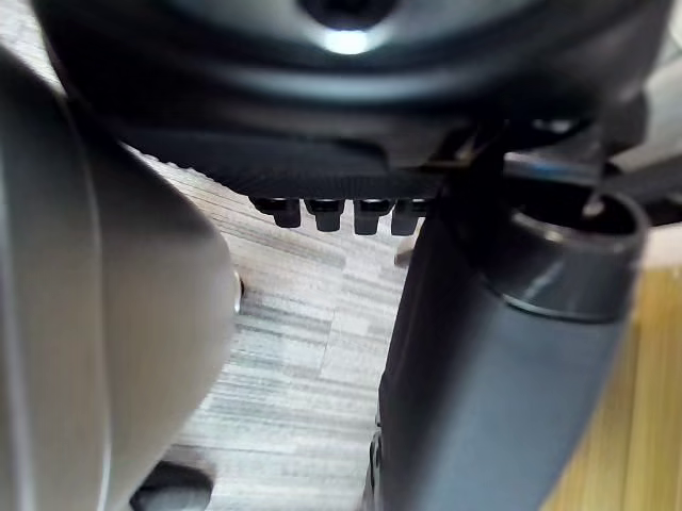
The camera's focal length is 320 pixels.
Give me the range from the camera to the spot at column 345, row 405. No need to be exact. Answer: 56 cm
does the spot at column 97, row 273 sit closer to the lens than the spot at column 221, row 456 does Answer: yep
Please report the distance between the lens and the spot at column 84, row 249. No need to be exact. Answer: 7 cm
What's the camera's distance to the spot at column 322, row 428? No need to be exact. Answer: 54 cm
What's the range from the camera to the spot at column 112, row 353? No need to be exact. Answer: 8 cm
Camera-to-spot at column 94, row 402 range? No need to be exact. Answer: 7 cm
